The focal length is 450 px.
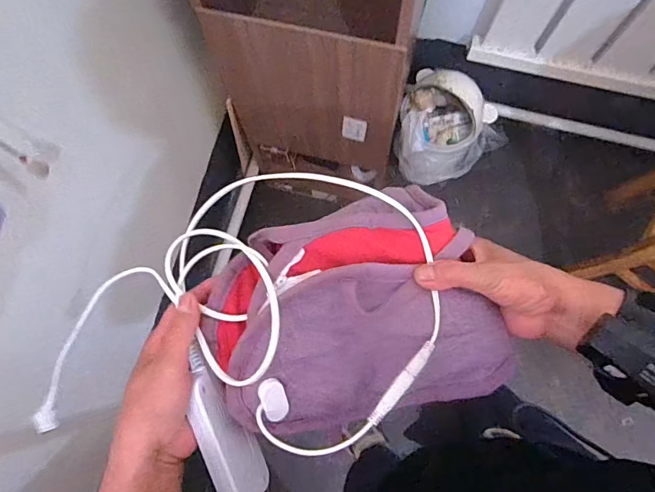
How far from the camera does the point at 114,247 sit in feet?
2.765

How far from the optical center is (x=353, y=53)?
2.481 feet

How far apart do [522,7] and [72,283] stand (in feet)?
3.650

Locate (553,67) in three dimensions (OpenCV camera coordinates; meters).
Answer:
(0.586, -0.462, 1.177)

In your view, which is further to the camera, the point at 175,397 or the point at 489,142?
the point at 489,142

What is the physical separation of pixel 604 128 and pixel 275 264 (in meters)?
1.363

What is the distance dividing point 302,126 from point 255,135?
0.510ft

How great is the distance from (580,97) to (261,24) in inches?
40.82

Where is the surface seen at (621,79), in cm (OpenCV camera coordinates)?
(74.9, -42.5, 115.8)

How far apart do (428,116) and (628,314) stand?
100.5cm

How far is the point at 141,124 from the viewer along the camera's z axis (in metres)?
0.947

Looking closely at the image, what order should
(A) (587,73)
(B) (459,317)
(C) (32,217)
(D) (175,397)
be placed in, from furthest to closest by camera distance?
(A) (587,73)
(C) (32,217)
(B) (459,317)
(D) (175,397)

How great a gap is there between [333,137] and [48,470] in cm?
83.5

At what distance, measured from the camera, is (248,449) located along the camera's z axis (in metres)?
0.360

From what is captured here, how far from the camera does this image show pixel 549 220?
1.482 metres

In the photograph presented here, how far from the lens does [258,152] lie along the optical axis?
1.208m

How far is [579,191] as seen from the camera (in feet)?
4.777

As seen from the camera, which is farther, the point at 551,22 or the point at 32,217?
the point at 551,22

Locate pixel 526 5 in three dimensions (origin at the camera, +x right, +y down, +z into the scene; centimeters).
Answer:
(46.1, -55.6, 105.0)

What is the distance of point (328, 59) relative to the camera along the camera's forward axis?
2.571 ft

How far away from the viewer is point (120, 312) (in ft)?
2.907

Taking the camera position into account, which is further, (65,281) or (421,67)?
(421,67)

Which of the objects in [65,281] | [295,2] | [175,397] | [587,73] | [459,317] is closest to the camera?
[175,397]
